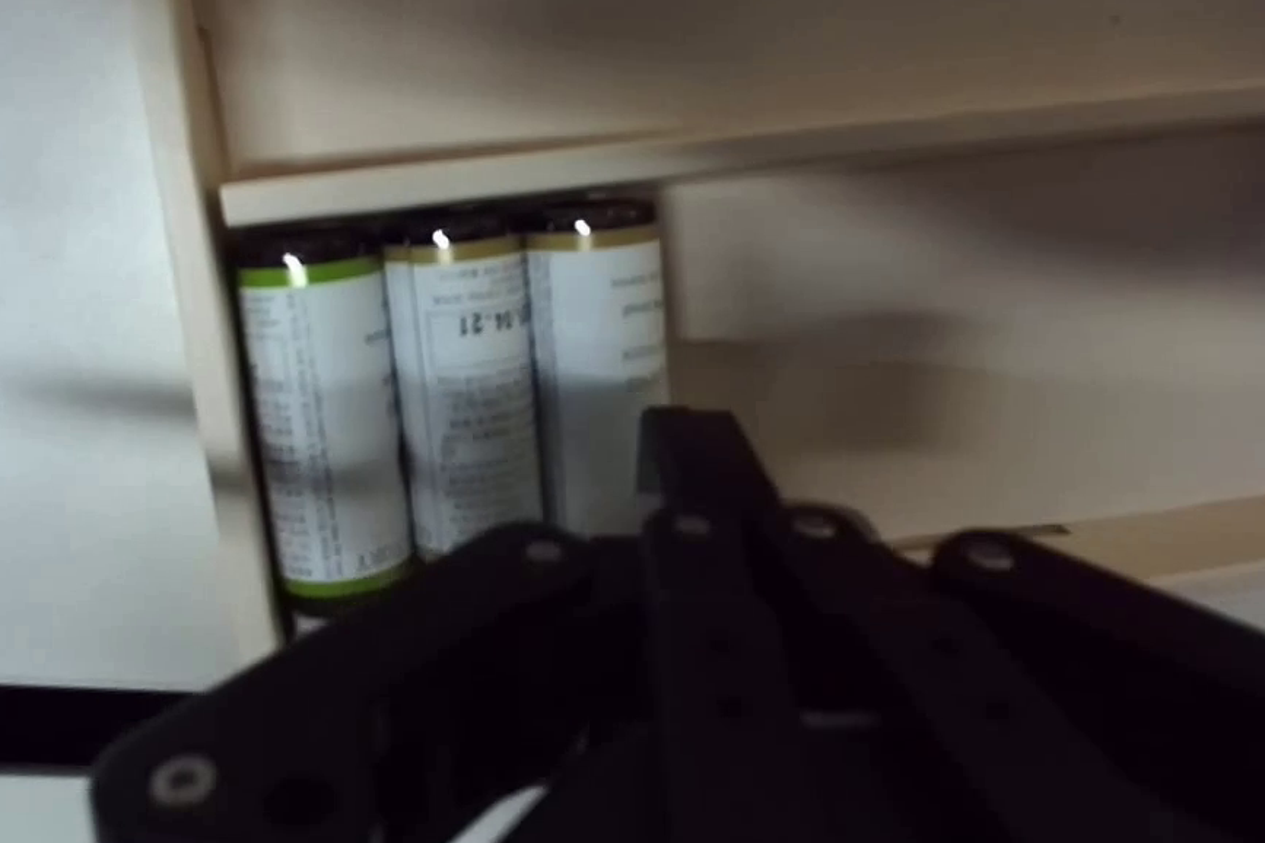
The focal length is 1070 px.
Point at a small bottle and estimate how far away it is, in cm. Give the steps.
Position in the image: (311, 279)
Edges: (256, 430), (395, 413)
Apparent size = √((395 − 256)² + (430 − 413)²) = 140 px
Real size ≈ 2.3 cm
Depth = focal length × real size / apparent size = 1070 × 2.3 / 140 = 17.6 cm
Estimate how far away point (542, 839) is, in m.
0.083
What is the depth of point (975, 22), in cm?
20.0
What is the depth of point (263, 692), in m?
0.096
